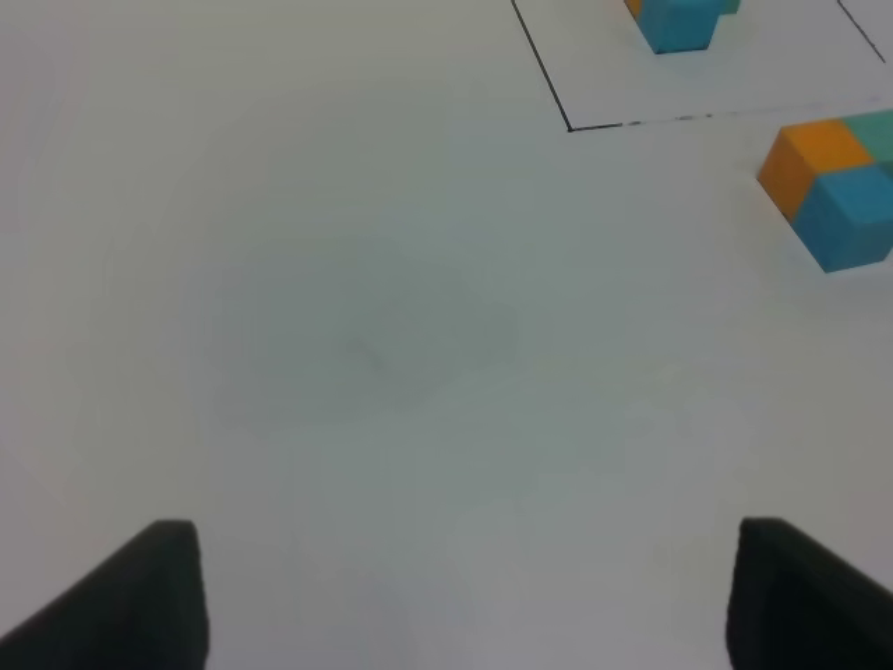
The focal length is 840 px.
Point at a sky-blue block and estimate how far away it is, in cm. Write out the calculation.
Position in the image: (844, 217)
Edge pixels: (836, 172), (854, 265)
Apparent size = √((854 − 836)² + (265 − 172)²) = 95 px
True size ≈ 5.2 cm
Depth = focal length × true size / apparent size = 840 × 5.2 / 95 = 46.0 cm
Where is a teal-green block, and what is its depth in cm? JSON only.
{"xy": [872, 129], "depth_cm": 49.2}
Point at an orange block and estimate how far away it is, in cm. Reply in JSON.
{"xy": [807, 150], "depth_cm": 47.9}
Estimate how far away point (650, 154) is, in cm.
52.6
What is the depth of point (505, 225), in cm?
48.1
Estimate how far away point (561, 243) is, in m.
0.476
